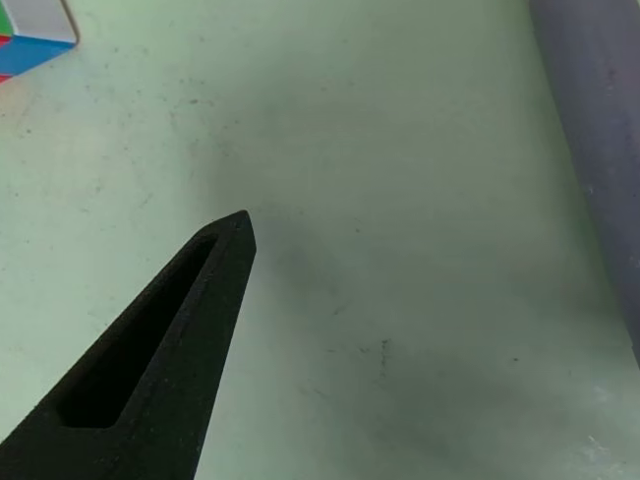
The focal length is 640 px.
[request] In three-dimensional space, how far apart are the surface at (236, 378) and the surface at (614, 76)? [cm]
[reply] approx. 11.0 cm
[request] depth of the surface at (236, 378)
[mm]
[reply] approx. 161 mm
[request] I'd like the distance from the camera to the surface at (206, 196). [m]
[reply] approx. 0.153 m
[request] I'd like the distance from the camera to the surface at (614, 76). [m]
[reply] approx. 0.105 m
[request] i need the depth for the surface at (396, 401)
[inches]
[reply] approx. 5.8 in
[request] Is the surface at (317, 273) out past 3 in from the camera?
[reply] yes
